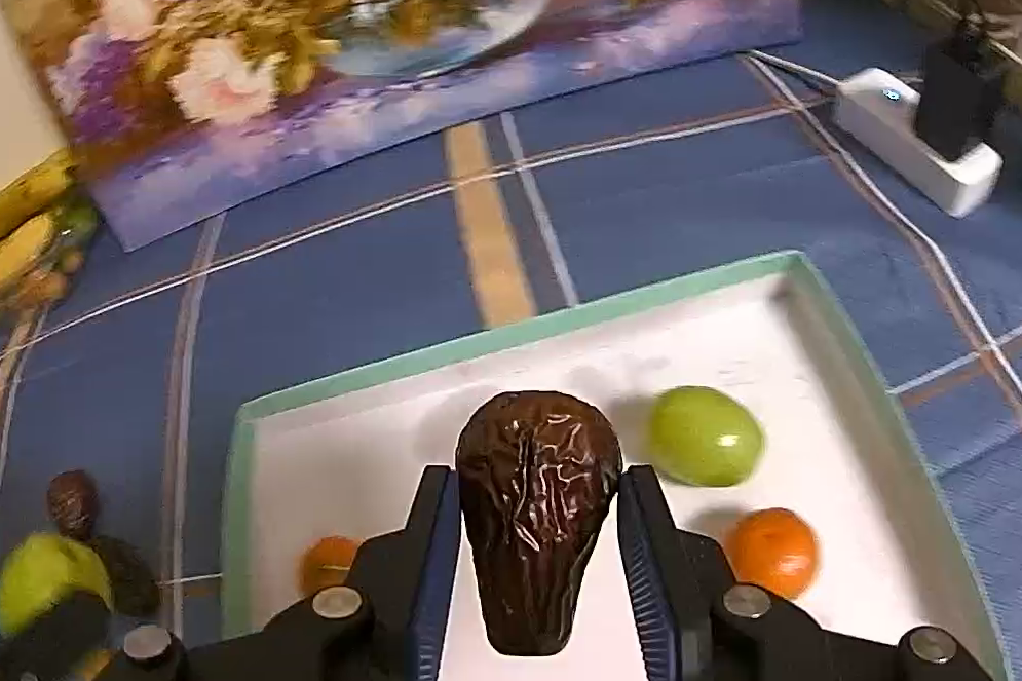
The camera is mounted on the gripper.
Q1. The dark wrinkled fruit at (537,458) is the target. Does the green fruit at (703,434) need to go farther from the camera or closer to it to reach it? Answer with one word. Answer in JSON.
A1. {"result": "closer"}

Q2. Across the image, toward the white charger, which way does the dark wrinkled fruit at (537,458) need to go? Left or right? Answer in JSON.
A2. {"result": "right"}

Q3. Measured from the camera, is the white charger farther or closer than the dark wrinkled fruit at (537,458)? Answer in JSON.
A3. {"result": "farther"}

Q4. Seen in the photo, is the green fruit at (703,434) positioned left or right of the dark wrinkled fruit at (537,458)? Answer in JSON.
A4. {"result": "right"}

